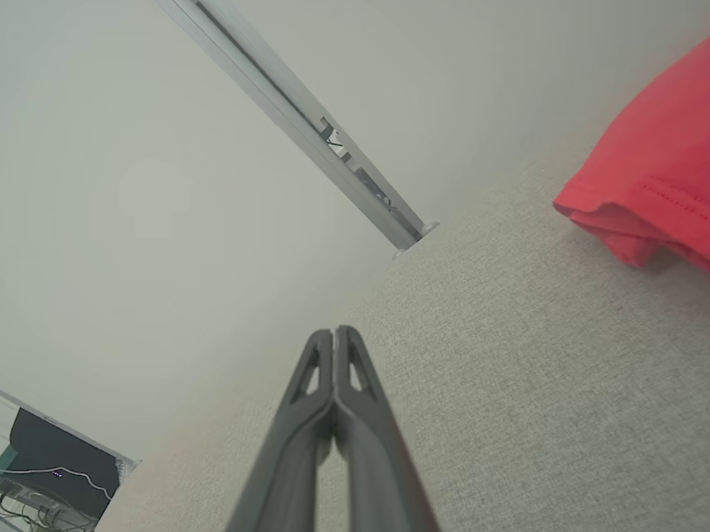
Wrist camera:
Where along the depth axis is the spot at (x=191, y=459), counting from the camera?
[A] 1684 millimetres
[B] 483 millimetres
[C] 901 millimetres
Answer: B
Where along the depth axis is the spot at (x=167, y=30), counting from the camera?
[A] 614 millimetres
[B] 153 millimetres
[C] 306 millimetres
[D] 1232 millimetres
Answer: A
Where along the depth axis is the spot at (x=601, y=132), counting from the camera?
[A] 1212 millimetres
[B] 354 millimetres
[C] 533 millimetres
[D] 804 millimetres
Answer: B
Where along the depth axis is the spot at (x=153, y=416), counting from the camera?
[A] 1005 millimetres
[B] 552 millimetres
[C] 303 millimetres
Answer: A
